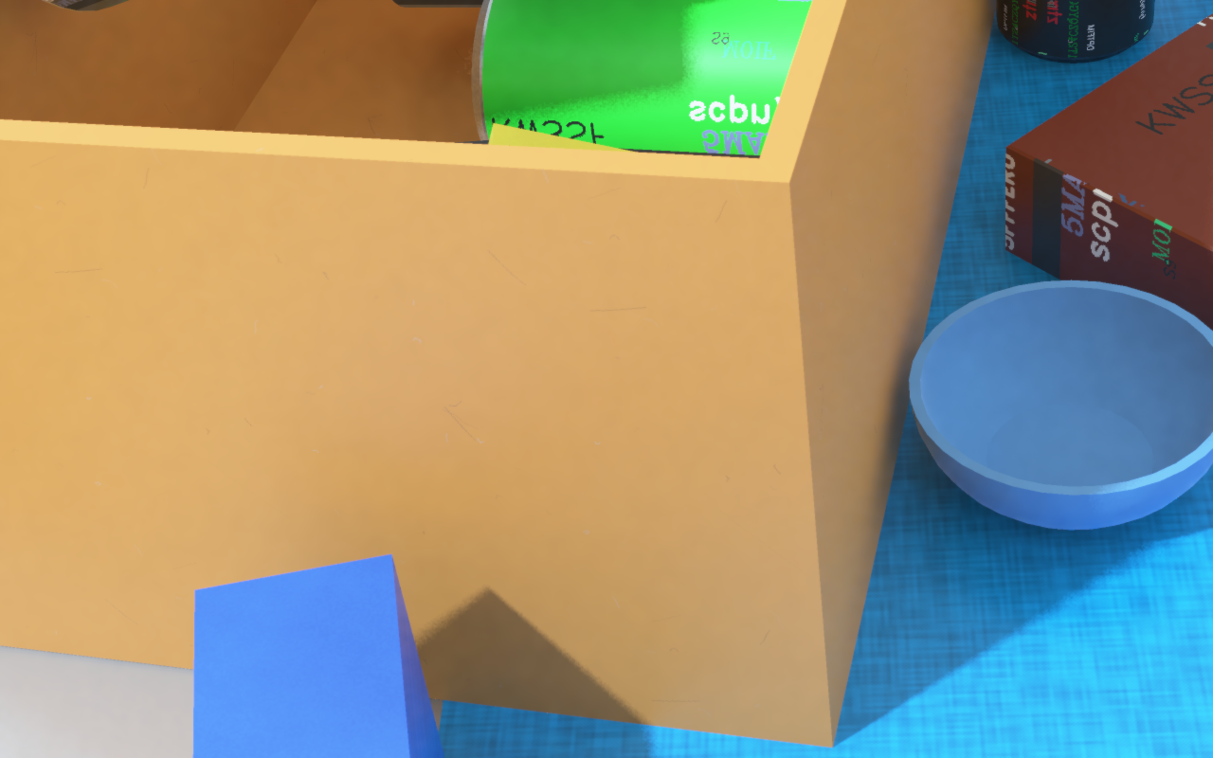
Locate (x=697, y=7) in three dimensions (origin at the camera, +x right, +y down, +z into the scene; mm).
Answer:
(28, -113, 662)

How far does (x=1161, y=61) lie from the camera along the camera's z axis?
2.165 feet

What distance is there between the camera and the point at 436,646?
1.771 feet

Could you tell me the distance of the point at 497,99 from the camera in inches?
26.60

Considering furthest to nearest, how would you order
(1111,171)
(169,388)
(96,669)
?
(1111,171)
(96,669)
(169,388)

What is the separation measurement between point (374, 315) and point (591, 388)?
0.049 m

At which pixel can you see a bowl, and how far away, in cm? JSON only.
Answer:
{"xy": [1068, 402], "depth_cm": 60.3}

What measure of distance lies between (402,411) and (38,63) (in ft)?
0.695

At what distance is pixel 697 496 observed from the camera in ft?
1.577

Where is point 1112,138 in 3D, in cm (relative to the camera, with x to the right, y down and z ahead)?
(14.8, -7.0, 63.3)

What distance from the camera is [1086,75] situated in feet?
2.391

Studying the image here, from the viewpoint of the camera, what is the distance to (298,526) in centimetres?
52.2

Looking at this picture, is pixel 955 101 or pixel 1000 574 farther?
pixel 955 101

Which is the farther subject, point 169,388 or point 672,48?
point 672,48

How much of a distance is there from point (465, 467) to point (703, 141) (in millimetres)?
205

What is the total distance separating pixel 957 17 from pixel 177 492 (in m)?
0.284

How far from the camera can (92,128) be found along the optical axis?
460 mm

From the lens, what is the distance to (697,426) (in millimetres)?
466
